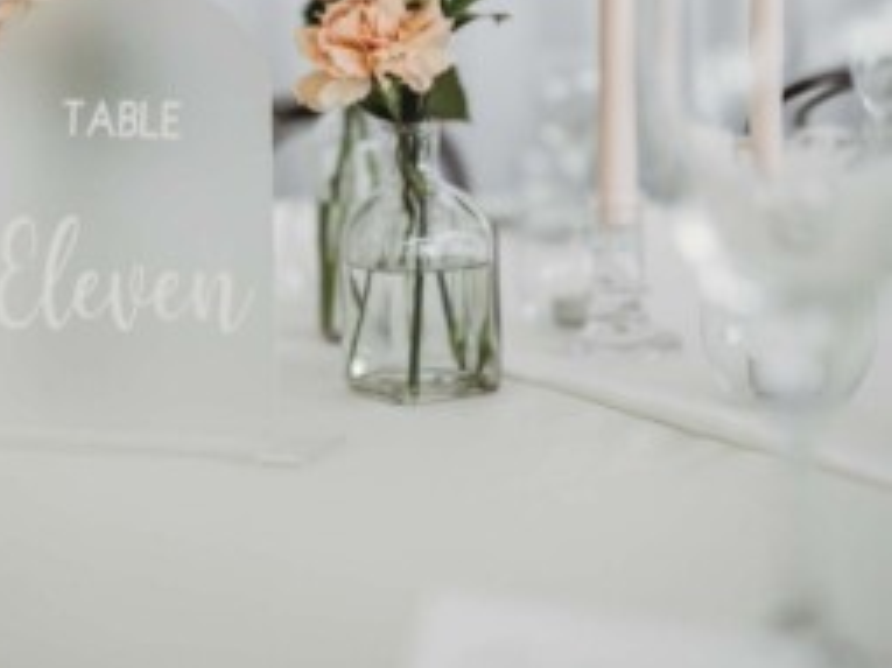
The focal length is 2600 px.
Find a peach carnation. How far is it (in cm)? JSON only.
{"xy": [372, 47], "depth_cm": 101.8}
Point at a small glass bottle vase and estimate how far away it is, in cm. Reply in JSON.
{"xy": [421, 281], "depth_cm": 105.9}
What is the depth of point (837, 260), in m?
0.813
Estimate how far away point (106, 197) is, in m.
1.044
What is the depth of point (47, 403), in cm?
104.8
